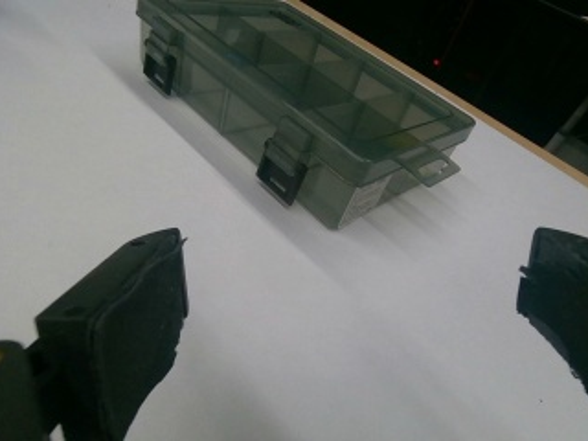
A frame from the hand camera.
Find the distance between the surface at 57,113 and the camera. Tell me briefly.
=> Estimated at 220mm.
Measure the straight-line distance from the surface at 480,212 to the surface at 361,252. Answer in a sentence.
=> They're about 116mm apart.
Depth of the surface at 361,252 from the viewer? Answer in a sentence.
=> The camera is 202mm from the surface at 361,252.
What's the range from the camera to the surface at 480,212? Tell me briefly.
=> Depth: 266mm.
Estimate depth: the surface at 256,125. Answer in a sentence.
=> That's 218mm.
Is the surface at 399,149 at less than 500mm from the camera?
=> yes
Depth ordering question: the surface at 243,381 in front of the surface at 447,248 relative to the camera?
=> yes
